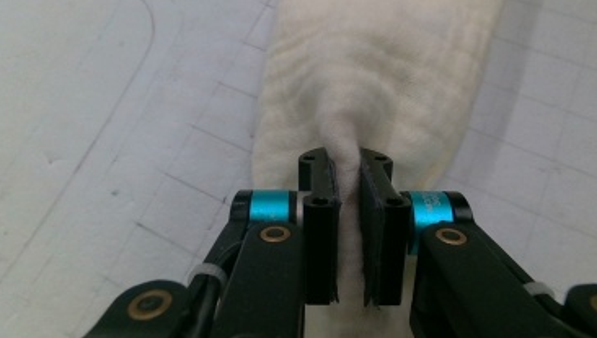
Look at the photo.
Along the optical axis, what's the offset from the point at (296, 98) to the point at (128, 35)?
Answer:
About 1.7 inches.
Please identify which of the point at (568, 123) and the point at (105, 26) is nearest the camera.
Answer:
The point at (568, 123).
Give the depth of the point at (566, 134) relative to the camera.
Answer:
About 4.6 inches.
